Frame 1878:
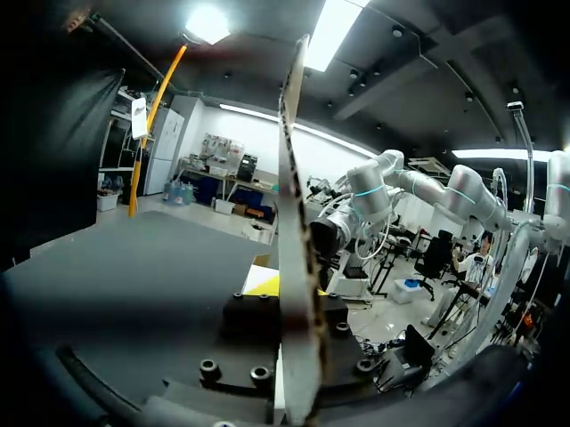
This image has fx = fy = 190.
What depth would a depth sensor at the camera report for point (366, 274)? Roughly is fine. Roughly 181 centimetres.
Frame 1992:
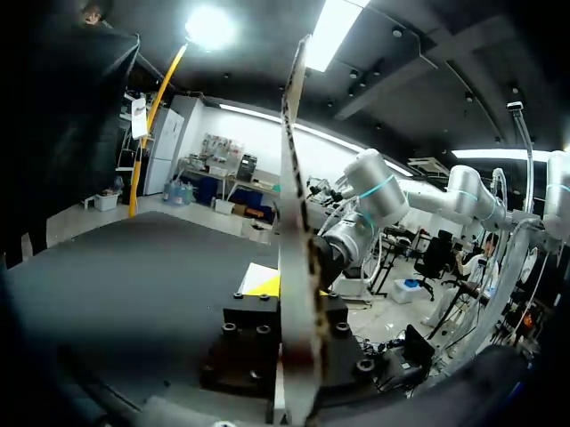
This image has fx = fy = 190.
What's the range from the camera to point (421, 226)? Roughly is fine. Roughly 466 centimetres.
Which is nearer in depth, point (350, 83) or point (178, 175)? Point (350, 83).
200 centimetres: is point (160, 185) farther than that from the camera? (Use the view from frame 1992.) Yes.
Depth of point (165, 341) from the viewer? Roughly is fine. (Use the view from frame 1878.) Roughly 18 centimetres.
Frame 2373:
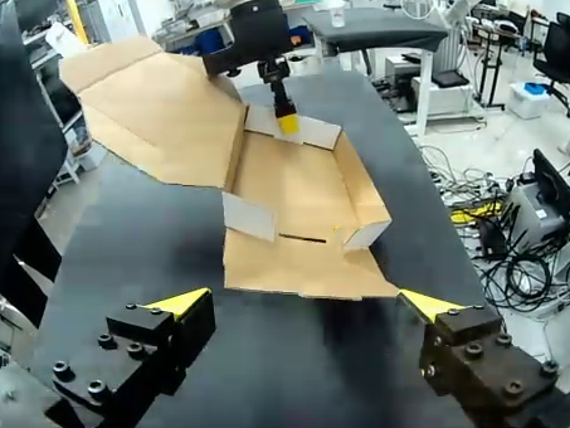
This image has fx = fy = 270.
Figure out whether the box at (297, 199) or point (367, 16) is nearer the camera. The box at (297, 199).
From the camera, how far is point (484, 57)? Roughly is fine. Roughly 132 centimetres.
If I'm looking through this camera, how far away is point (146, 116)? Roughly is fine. Roughly 19 centimetres.
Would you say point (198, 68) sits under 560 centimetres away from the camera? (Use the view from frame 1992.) Yes.
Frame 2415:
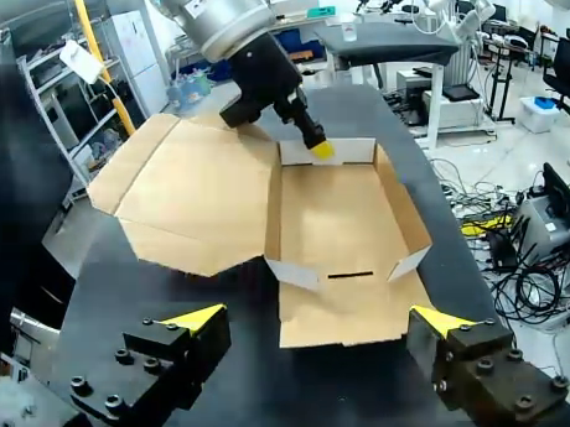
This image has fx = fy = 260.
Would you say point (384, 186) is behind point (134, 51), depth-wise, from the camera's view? No.
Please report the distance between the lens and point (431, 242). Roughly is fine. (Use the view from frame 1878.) Roughly 259 centimetres.
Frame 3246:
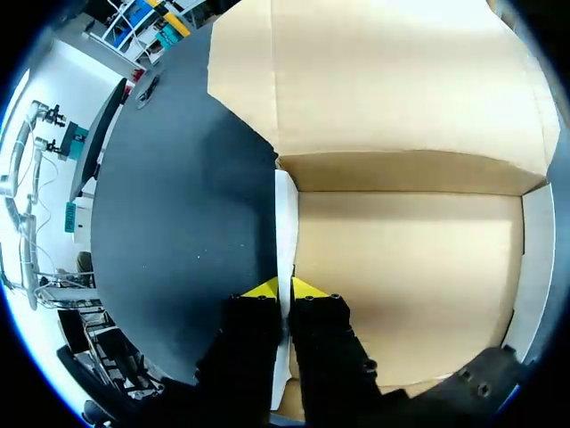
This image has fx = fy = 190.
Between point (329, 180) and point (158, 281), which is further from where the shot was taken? Point (158, 281).
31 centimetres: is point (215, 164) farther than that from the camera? No.
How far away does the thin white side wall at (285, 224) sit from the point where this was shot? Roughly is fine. Roughly 9 centimetres.
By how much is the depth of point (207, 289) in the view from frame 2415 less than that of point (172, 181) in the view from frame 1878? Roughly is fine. 308 centimetres.
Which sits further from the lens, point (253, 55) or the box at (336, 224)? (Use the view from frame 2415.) The box at (336, 224).
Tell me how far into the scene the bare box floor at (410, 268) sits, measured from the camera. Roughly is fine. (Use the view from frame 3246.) Roughly 8 centimetres.
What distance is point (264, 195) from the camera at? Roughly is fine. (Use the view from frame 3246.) Roughly 12 centimetres.
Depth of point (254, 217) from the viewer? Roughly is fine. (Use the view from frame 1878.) Roughly 423 centimetres.
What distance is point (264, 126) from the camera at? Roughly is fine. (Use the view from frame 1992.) Roughly 454 centimetres.
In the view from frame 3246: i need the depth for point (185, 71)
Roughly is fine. Roughly 21 centimetres.
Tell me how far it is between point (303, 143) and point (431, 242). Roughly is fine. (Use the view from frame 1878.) Roughly 375 centimetres.
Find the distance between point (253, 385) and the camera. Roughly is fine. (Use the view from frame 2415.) Roughly 22 centimetres.
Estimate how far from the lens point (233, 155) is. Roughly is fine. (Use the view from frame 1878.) Roughly 453 centimetres.
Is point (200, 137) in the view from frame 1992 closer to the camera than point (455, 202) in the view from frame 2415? No.
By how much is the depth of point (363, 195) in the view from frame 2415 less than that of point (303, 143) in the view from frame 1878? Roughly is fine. 429 centimetres.
